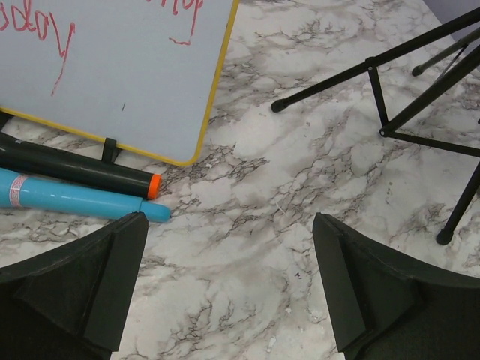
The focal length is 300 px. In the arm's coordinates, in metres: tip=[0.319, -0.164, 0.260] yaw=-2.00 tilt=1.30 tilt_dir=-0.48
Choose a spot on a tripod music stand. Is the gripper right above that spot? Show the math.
Tripod music stand: pixel (451, 76)
Going straight down, the gripper lands at: (198, 277)
Error right in the picture: about 0.298 m
Error up in the picture: about 0.236 m
Picture right, in the arm's axes = (cos(yaw), sin(yaw)) = (cos(-2.00), sin(-2.00)) = (-0.416, -0.909)
Picture up, in the arm's axes = (-sin(yaw), cos(yaw)) = (0.909, -0.416)
Move = error right * picture right + error up * picture up = 0.298 * (-0.416, -0.909) + 0.236 * (0.909, -0.416) = (0.091, -0.369) m
Goal = tip + move = (0.319, -0.164) + (0.091, -0.369) = (0.410, -0.533) m
Distance to move = sqrt(0.091^2 + (-0.369)^2) = 0.380 m
Lined up (within 0.02 m)? 0.380 >= 0.02, so no
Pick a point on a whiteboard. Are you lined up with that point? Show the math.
Whiteboard: pixel (122, 70)
Going straight down, the gripper lands at: (198, 277)
Error right in the picture: about -0.108 m
Error up in the picture: about 0.211 m
Picture right, in the arm's axes = (cos(yaw), sin(yaw)) = (cos(-2.00), sin(-2.00)) = (-0.416, -0.909)
Picture up, in the arm's axes = (-sin(yaw), cos(yaw)) = (0.909, -0.416)
Move = error right * picture right + error up * picture up = -0.108 * (-0.416, -0.909) + 0.211 * (0.909, -0.416) = (0.237, 0.010) m
Goal = tip + move = (0.319, -0.164) + (0.237, 0.010) = (0.556, -0.154) m
Distance to move = sqrt(0.237^2 + 0.010^2) = 0.237 m
Lined up (within 0.02 m)? 0.237 >= 0.02, so no
